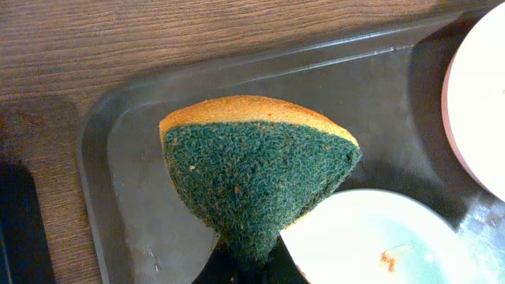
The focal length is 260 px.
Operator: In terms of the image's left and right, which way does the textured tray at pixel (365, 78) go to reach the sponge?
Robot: left
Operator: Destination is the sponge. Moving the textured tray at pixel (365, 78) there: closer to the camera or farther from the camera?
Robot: closer
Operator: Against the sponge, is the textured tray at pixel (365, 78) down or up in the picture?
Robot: up
